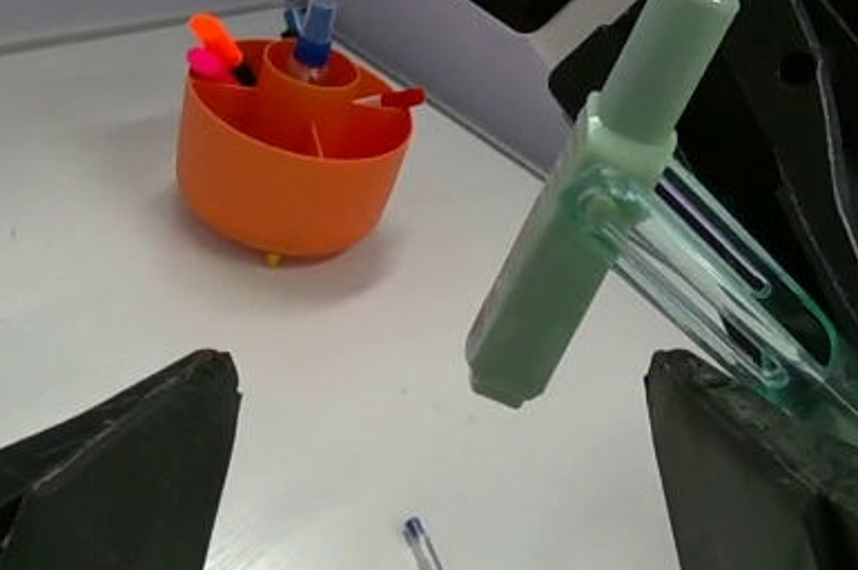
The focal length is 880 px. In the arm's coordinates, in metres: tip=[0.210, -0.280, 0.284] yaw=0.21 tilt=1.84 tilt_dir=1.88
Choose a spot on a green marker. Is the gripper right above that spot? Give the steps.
Green marker: pixel (549, 279)
Going straight down, the gripper lands at: (440, 365)
Gap right in the picture ≈ 0.008 m
Gap up in the picture ≈ -0.011 m (measured parallel to the ground, though from here the point appears above the landing spot)
Picture right, in the arm's axes = (cos(yaw), sin(yaw)) = (cos(0.21), sin(0.21)) = (0.978, 0.208)
Picture up, in the arm's axes = (-sin(yaw), cos(yaw)) = (-0.208, 0.978)
Move = gap right × picture right + gap up × picture up = 0.008 × (0.978, 0.208) + (-0.011) × (-0.208, 0.978) = (0.010, -0.009) m
New position = tip + move = (0.210, -0.280) + (0.010, -0.009) = (0.220, -0.289) m
Distance to move = √(0.010² + (-0.009)²) = 0.013 m
Lined up (within 0.02 m)? 0.013 < 0.02, so yes
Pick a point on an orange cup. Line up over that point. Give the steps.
Orange cup: pixel (293, 170)
Going straight down, the gripper lands at: (440, 365)
Gap right in the picture ≈ -0.052 m
Gap up in the picture ≈ 0.352 m
Picture right, in the arm's axes = (cos(yaw), sin(yaw)) = (cos(0.21), sin(0.21)) = (0.978, 0.208)
Picture up, in the arm's axes = (-sin(yaw), cos(yaw)) = (-0.208, 0.978)
Move = gap right × picture right + gap up × picture up = -0.052 × (0.978, 0.208) + 0.352 × (-0.208, 0.978) = (-0.124, 0.333) m
New position = tip + move = (0.210, -0.280) + (-0.124, 0.333) = (0.086, 0.053) m
Distance to move = √((-0.124)² + 0.333²) = 0.355 m
Already lined up (within 0.02 m)? 0.355 ≥ 0.02, so no
